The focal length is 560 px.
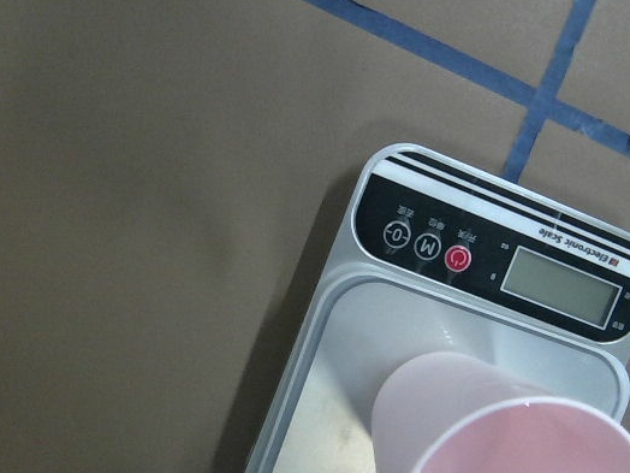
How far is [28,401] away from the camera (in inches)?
9.80

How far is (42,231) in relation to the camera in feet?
0.80

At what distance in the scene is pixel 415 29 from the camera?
9.71 inches

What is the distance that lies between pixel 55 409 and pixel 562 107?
26.6cm

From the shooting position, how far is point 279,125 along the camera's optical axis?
0.25 meters

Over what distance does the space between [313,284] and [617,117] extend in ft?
0.53

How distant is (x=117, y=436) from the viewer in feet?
0.83

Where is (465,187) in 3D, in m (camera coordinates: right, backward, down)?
(0.065, -0.240, -0.021)

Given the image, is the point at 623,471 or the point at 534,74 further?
the point at 534,74

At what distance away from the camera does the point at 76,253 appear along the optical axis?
24.5 cm

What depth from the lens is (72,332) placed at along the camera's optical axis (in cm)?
24.8

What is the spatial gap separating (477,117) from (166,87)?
138 millimetres

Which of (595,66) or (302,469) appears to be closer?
(302,469)

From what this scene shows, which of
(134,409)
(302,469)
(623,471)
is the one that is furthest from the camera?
(134,409)

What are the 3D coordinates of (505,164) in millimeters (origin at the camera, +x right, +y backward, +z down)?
(88, -255, -33)

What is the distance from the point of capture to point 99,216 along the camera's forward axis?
0.801ft

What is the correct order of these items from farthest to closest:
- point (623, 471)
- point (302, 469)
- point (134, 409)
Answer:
point (134, 409), point (302, 469), point (623, 471)

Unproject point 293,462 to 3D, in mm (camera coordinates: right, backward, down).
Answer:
(-9, -230, 93)

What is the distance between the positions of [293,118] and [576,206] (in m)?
0.14

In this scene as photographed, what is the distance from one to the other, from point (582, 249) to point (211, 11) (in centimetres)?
19.2

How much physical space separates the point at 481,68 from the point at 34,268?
0.704 ft

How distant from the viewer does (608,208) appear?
261 millimetres

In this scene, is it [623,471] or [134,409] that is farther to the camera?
[134,409]
